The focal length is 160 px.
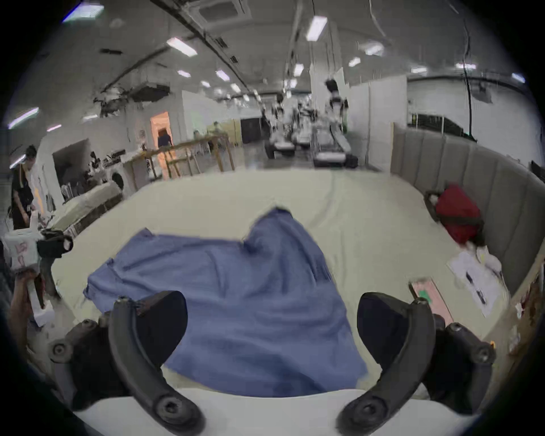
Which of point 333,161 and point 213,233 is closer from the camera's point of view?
point 213,233

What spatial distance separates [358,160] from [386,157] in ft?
2.908

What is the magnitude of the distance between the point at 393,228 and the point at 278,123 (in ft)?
11.974

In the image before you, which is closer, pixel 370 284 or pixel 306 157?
pixel 370 284

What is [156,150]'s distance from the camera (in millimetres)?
1653

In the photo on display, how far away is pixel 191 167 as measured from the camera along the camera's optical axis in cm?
286.8

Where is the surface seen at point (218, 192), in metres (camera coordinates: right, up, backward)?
(-0.269, 0.128, -0.764)

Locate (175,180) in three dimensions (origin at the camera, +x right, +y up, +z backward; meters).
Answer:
(-0.769, 0.301, -1.107)

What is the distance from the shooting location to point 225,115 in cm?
666.9

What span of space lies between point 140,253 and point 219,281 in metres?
0.295

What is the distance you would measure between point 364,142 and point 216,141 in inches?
112.20

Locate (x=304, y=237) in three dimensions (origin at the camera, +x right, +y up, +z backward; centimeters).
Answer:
(7.3, -4.4, -36.5)

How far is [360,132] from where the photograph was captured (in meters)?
2.801

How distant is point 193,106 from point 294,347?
27.330ft

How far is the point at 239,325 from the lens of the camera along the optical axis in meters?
0.222

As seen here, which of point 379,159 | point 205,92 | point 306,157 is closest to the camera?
point 379,159

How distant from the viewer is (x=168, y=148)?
164.1 cm

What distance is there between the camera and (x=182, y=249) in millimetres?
395

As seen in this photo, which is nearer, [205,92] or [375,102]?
[375,102]

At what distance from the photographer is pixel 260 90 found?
619.9cm

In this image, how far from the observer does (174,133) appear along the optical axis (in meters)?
5.541

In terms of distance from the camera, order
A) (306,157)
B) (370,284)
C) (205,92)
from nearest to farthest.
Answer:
(370,284) → (306,157) → (205,92)

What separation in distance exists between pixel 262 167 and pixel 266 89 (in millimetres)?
5959
